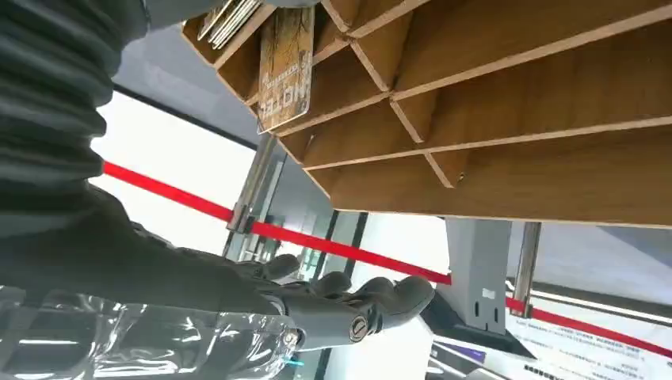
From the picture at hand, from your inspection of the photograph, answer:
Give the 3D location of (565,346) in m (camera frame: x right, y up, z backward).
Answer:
(3.908, -2.635, -5.806)

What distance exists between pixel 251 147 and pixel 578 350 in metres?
6.260

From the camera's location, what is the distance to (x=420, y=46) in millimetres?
131

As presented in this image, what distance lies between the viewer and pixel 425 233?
358.2 cm

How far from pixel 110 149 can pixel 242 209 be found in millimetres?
1956

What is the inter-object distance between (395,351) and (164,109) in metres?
2.889

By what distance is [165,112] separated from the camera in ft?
8.901

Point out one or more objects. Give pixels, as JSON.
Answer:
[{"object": "brown patterned card", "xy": [286, 66]}]

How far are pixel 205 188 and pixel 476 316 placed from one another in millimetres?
2292

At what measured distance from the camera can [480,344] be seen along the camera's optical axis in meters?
1.094

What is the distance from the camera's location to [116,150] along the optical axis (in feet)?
8.399

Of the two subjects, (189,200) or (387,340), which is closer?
(189,200)

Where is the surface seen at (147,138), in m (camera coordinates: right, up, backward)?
(-1.469, 0.424, -2.646)

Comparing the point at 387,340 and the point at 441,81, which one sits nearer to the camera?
the point at 441,81

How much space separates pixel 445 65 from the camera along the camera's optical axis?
0.118m

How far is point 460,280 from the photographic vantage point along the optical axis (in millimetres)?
1227

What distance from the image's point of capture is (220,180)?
2.838 m

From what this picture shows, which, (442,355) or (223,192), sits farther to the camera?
(442,355)
